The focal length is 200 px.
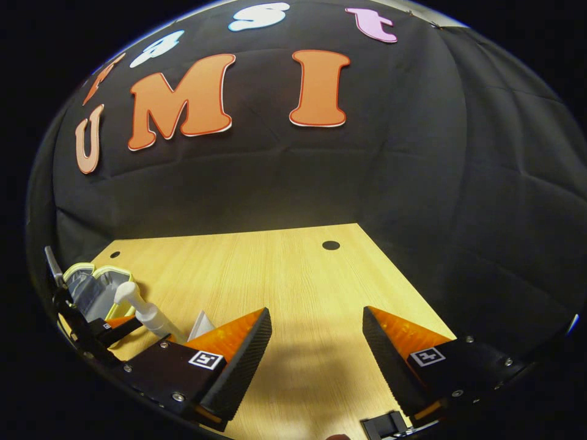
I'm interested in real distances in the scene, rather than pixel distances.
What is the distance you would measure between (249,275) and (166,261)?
30.3cm

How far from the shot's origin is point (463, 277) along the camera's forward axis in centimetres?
47.1

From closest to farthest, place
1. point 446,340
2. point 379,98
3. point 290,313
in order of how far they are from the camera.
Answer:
point 446,340 → point 290,313 → point 379,98

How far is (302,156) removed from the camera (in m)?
0.547

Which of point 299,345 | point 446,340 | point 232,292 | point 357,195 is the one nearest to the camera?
point 446,340

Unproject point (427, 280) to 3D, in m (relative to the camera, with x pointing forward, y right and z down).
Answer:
(0.634, 0.547, 0.281)

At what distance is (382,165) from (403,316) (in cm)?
52.9

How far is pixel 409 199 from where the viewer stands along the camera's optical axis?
0.597m

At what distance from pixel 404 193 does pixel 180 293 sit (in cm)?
76.7

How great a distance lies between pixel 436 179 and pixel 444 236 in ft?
0.765

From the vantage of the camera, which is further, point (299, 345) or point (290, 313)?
point (290, 313)

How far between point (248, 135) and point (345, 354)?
605mm

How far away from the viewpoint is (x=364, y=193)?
646 mm

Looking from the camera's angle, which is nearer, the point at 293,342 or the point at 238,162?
the point at 293,342

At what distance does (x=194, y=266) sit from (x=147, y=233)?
1.113 feet

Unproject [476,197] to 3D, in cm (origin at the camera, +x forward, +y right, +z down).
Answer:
(41.4, 57.6, -9.0)

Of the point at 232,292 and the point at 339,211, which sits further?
the point at 339,211

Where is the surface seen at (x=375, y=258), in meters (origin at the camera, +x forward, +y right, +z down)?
(0.485, 0.219, 0.119)

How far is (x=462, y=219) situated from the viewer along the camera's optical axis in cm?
47.7

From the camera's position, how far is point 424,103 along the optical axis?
0.427 metres

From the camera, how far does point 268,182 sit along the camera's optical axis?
58.1 centimetres

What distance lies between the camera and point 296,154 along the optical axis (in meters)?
0.542

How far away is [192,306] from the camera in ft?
1.164
